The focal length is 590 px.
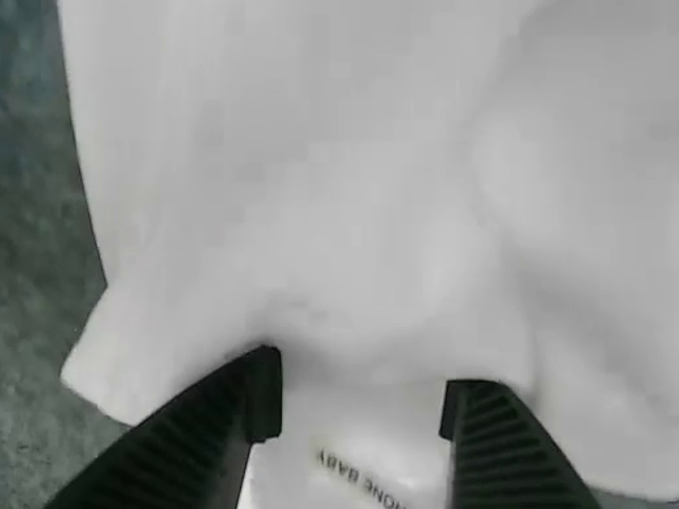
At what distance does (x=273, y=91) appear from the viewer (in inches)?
4.40

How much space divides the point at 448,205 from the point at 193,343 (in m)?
0.065

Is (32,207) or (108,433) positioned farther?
(108,433)

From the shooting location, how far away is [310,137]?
11.6 cm

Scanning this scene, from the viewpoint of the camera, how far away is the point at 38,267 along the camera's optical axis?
137 millimetres

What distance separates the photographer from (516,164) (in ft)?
0.383

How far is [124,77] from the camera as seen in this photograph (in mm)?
114

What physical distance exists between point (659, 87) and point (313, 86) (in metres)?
0.063

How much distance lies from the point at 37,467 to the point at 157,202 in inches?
3.89

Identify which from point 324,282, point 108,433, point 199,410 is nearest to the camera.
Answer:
point 199,410

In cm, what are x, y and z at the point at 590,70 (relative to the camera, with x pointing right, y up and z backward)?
(4.5, 3.3, -11.0)

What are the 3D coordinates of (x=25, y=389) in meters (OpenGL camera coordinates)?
(-0.083, -0.036, -0.154)

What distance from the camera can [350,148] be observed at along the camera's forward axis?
116mm

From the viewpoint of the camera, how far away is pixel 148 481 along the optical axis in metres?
0.088

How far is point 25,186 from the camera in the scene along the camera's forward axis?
12.7 centimetres

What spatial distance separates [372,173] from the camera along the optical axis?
11.9 cm

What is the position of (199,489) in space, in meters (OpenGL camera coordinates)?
(-0.021, -0.036, -0.089)

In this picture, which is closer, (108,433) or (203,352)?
(203,352)

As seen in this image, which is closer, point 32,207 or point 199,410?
point 199,410

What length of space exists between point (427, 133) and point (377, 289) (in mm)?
34

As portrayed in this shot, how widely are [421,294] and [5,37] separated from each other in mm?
96

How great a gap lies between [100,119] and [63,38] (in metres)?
0.016

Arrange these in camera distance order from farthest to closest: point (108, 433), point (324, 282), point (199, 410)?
point (108, 433) > point (324, 282) > point (199, 410)
